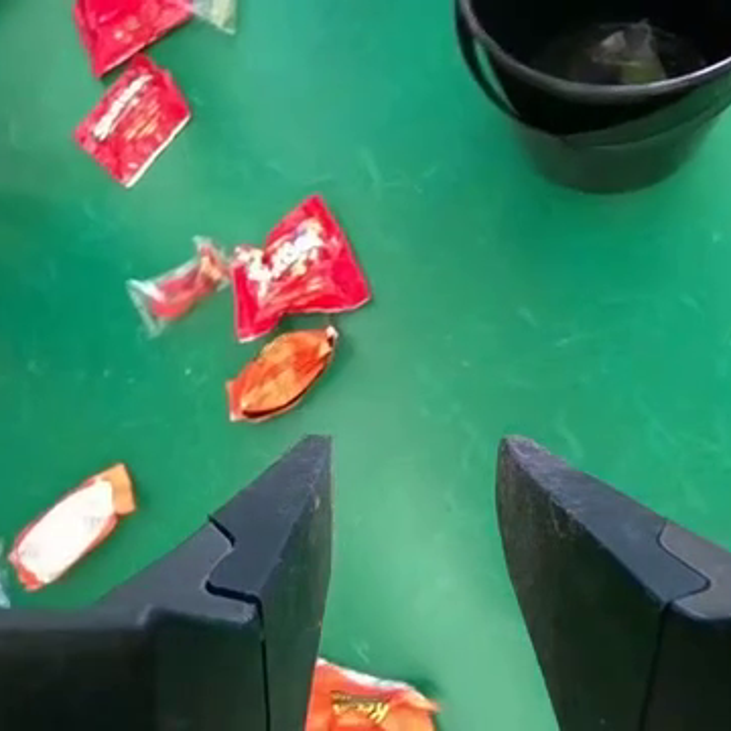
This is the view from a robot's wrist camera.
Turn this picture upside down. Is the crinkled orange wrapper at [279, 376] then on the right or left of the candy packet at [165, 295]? left
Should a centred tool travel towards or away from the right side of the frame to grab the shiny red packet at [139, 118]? away from
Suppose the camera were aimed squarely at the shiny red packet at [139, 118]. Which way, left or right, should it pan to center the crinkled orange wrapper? right
